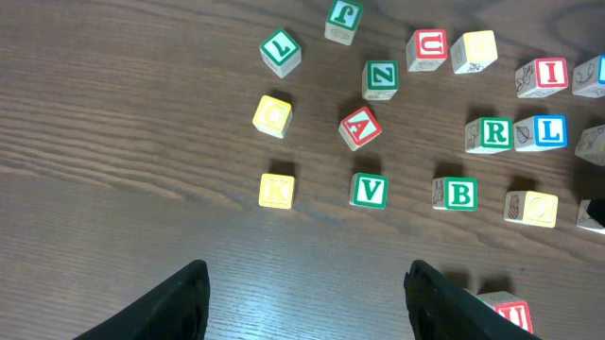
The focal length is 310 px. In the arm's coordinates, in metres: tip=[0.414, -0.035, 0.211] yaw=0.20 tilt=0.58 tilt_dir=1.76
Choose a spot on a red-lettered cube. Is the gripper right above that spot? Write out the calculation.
Red-lettered cube: pixel (360, 128)
Going straight down, the gripper lands at: (301, 230)
Offset right in the picture ≈ 0.055 m
Offset up in the picture ≈ 0.096 m
Picture right, in the arm's axes = (cos(yaw), sin(yaw)) = (cos(0.20), sin(0.20)) = (0.980, 0.199)
Picture up, in the arm's axes = (-sin(yaw), cos(yaw)) = (-0.199, 0.980)
Move = offset right × picture right + offset up × picture up = 0.055 × (0.980, 0.199) + 0.096 × (-0.199, 0.980) = (0.035, 0.105) m
Goal = tip + move = (0.414, -0.035) + (0.035, 0.105) = (0.449, 0.070) m
Distance to move = √(0.035² + 0.105²) = 0.111 m
Lined up (within 0.02 m)? 0.111 ≥ 0.02, so no
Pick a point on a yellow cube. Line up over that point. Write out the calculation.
Yellow cube: pixel (271, 119)
Going straight down, the gripper lands at: (301, 230)
Offset right in the picture ≈ -0.029 m
Offset up in the picture ≈ 0.105 m
Picture right, in the arm's axes = (cos(yaw), sin(yaw)) = (cos(0.20), sin(0.20)) = (0.980, 0.199)
Picture up, in the arm's axes = (-sin(yaw), cos(yaw)) = (-0.199, 0.980)
Move = offset right × picture right + offset up × picture up = -0.029 × (0.980, 0.199) + 0.105 × (-0.199, 0.980) = (-0.049, 0.097) m
Goal = tip + move = (0.414, -0.035) + (-0.049, 0.097) = (0.365, 0.062) m
Distance to move = √((-0.049)² + 0.097²) = 0.109 m
Lined up to begin with (within 0.02 m)? 0.109 ≥ 0.02, so no
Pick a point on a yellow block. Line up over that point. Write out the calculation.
Yellow block: pixel (276, 194)
Going straight down, the gripper lands at: (301, 230)
Offset right in the picture ≈ -0.023 m
Offset up in the picture ≈ 0.034 m
Picture right, in the arm's axes = (cos(yaw), sin(yaw)) = (cos(0.20), sin(0.20)) = (0.980, 0.199)
Picture up, in the arm's axes = (-sin(yaw), cos(yaw)) = (-0.199, 0.980)
Move = offset right × picture right + offset up × picture up = -0.023 × (0.980, 0.199) + 0.034 × (-0.199, 0.980) = (-0.029, 0.029) m
Goal = tip + move = (0.414, -0.035) + (-0.029, 0.029) = (0.385, -0.006) m
Distance to move = √((-0.029)² + 0.029²) = 0.041 m
Lined up to begin with (within 0.02 m)? 0.041 ≥ 0.02, so no
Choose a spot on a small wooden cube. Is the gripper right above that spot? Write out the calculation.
Small wooden cube: pixel (474, 48)
Going straight down, the gripper lands at: (301, 230)
Offset right in the picture ≈ 0.165 m
Offset up in the picture ≈ 0.177 m
Picture right, in the arm's axes = (cos(yaw), sin(yaw)) = (cos(0.20), sin(0.20)) = (0.980, 0.199)
Picture up, in the arm's axes = (-sin(yaw), cos(yaw)) = (-0.199, 0.980)
Move = offset right × picture right + offset up × picture up = 0.165 × (0.980, 0.199) + 0.177 × (-0.199, 0.980) = (0.126, 0.206) m
Goal = tip + move = (0.414, -0.035) + (0.126, 0.206) = (0.540, 0.171) m
Distance to move = √(0.126² + 0.206²) = 0.241 m
Lined up (within 0.02 m)? 0.241 ≥ 0.02, so no
